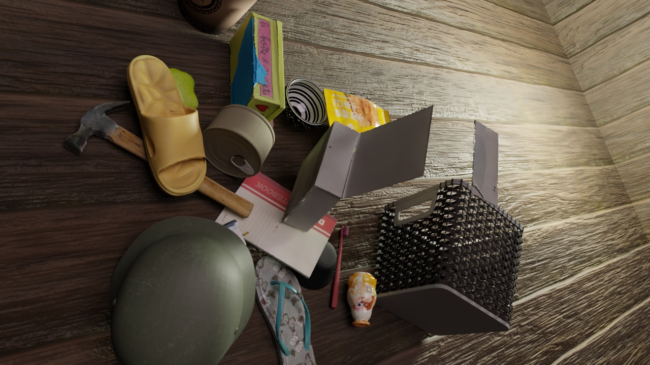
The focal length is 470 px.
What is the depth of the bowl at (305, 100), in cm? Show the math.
Edges: (305, 78), (305, 129)
Physical span parallel to the image plane ~ 11.7 cm
Apparent span = 129 - 78 = 51 px
Distance = focal length * physical span / apparent span = 470 * 11.7 / 51 = 107.8 cm
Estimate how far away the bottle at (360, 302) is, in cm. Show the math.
Edges: (361, 271), (361, 326)
Physical span parallel to the image plane ~ 11.6 cm
Apparent span = 326 - 271 = 55 px
Distance = focal length * physical span / apparent span = 470 * 11.6 / 55 = 99.1 cm
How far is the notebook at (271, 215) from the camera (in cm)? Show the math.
Edges: (235, 192), (324, 247)
Physical span parallel to the image plane ~ 20.8 cm
Apparent span = sqrt((324 - 235)**2 + (247 - 192)**2) = 105 px
Distance = focal length * physical span / apparent span = 470 * 20.8 / 105 = 93.1 cm
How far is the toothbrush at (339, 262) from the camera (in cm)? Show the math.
Edges: (345, 225), (333, 308)
Physical span parallel to the image plane ~ 18.1 cm
Apparent span = sqrt((345 - 333)**2 + (308 - 225)**2) = 84 px
Distance = focal length * physical span / apparent span = 470 * 18.1 / 84 = 101.3 cm
